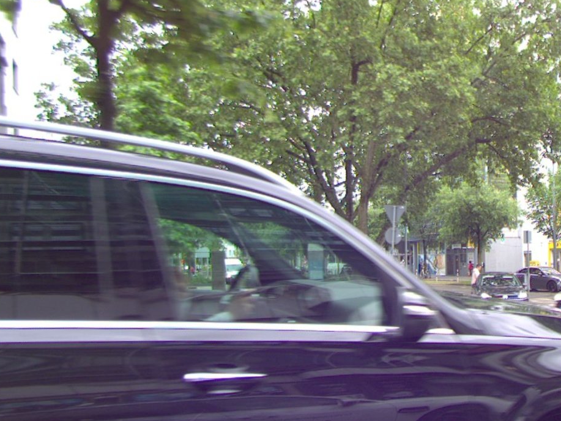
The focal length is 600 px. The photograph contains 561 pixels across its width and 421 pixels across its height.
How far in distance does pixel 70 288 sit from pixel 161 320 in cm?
106

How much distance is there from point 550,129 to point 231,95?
866 inches

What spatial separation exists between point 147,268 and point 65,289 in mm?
1288

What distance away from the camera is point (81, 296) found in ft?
6.41

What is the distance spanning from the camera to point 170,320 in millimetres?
2933

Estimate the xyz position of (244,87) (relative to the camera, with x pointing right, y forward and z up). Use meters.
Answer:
(-0.31, 6.06, 1.12)

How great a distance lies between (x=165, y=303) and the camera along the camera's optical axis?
11.4 ft

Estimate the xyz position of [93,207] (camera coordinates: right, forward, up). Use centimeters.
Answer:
(-60, 216, 1)

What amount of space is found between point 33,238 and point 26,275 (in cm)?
18

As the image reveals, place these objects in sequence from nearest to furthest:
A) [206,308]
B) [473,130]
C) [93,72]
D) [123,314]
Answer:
[123,314] → [206,308] → [93,72] → [473,130]

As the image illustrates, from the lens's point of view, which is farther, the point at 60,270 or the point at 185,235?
the point at 185,235

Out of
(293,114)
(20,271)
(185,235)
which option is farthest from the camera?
(293,114)

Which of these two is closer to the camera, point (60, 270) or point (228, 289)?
point (60, 270)

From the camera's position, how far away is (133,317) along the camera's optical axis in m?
2.82

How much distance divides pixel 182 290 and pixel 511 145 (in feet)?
84.1

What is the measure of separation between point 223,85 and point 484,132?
84.8 feet

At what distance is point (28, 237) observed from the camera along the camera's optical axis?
6.18 ft

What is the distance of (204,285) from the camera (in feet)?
9.55

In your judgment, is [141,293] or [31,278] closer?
[31,278]

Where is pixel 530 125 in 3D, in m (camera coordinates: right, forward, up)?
(10.77, 24.88, 3.60)

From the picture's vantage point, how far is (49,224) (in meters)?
1.92

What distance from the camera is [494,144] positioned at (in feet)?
103

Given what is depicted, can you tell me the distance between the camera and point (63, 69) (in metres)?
4.79
